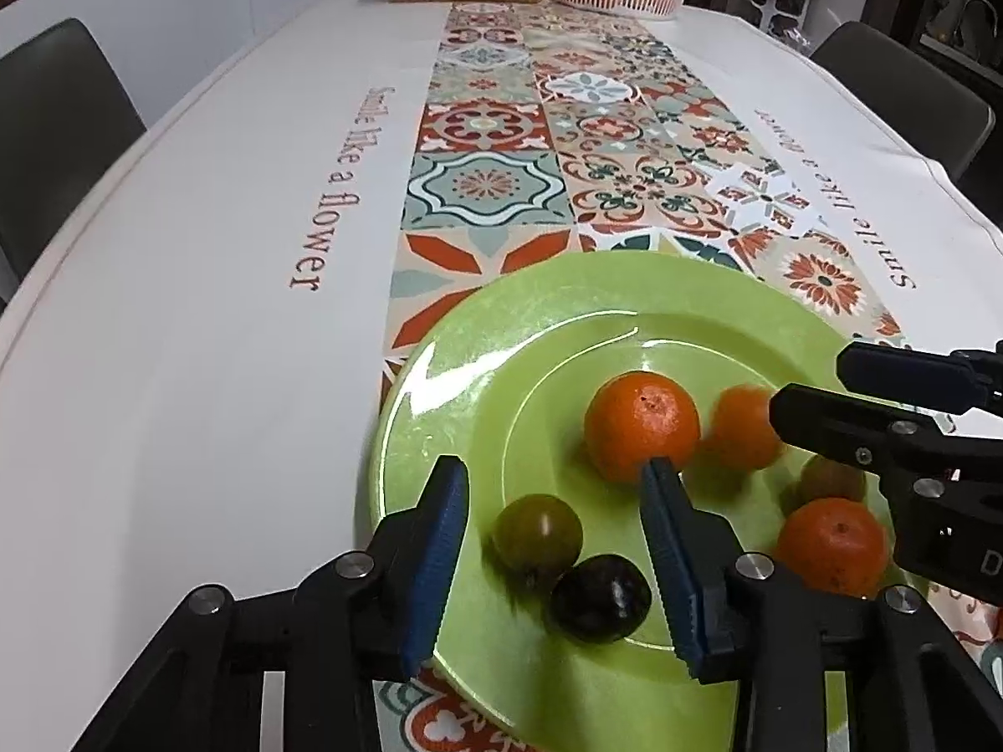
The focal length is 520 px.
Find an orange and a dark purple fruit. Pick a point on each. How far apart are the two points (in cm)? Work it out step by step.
Orange: pixel (641, 418), depth ~ 16.1 cm
Dark purple fruit: pixel (599, 599), depth ~ 13.1 cm
Gap across the image ~ 5.0 cm
Depth gap = 16.1 - 13.1 = 3.0 cm
Straight-line distance = sqrt(gap across the image**2 + depth gap**2) = sqrt(5.0**2 + 3.0**2) = 5.8 cm
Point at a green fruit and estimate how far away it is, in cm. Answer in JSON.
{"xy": [539, 531], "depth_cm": 14.1}
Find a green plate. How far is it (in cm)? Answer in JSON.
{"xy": [501, 384], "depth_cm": 19.4}
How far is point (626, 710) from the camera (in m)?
0.118
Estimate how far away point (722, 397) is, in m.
0.185
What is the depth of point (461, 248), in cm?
26.6
